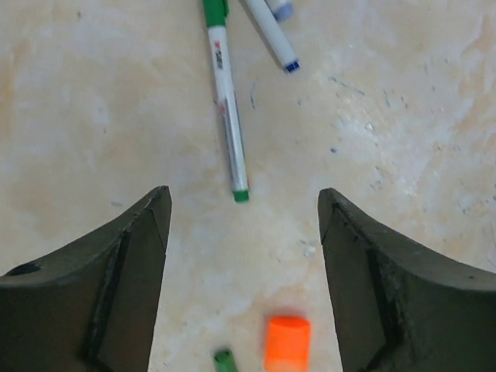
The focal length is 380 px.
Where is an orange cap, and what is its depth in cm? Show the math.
Pixel: (287, 346)
Endpoints: (264, 346), (310, 346)
Apparent size = 310 − 264 = 46 px
Real size ≈ 2.8 cm
Depth = focal length × real size ÷ apparent size = 380 × 2.8 ÷ 46 = 23.1 cm
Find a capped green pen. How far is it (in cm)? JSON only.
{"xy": [223, 82], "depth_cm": 21.7}
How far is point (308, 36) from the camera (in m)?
0.221
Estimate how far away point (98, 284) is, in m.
0.077
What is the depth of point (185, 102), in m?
0.222
